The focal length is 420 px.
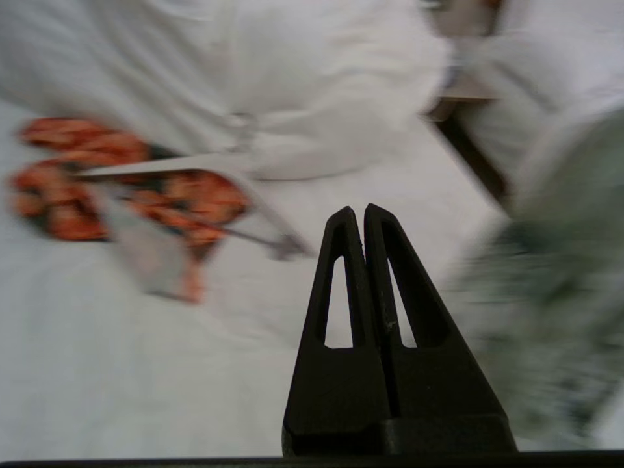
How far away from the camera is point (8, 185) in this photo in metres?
0.741

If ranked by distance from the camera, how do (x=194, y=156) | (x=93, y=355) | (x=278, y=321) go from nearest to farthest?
(x=93, y=355), (x=278, y=321), (x=194, y=156)

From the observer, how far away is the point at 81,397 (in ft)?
1.768

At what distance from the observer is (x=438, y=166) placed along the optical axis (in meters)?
1.077

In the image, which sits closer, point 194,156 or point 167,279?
point 167,279

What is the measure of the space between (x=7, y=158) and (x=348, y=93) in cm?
65.3

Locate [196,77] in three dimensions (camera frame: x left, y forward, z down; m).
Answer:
(0.214, 0.788, -0.290)

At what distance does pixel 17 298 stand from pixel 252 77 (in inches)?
20.92

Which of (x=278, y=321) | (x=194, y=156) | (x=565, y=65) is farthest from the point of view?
(x=565, y=65)

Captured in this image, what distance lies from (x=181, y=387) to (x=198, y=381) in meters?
0.023

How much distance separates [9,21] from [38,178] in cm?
36.6

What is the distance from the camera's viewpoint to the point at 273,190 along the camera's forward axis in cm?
88.3

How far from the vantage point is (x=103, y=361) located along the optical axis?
57.7 cm

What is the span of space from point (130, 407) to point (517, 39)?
1.705 m

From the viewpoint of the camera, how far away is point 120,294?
65.0 cm

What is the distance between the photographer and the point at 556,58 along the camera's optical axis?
141.8 cm

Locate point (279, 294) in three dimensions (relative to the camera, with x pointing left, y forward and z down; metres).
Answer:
(0.055, 0.713, 0.103)

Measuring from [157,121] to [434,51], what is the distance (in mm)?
704

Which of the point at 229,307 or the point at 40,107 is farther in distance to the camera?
the point at 40,107

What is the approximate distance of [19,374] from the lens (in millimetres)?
541

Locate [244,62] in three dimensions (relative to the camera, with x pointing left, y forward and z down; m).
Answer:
(0.126, 0.787, -0.319)

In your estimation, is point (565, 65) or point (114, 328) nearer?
point (114, 328)

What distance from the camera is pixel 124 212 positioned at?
2.368 ft
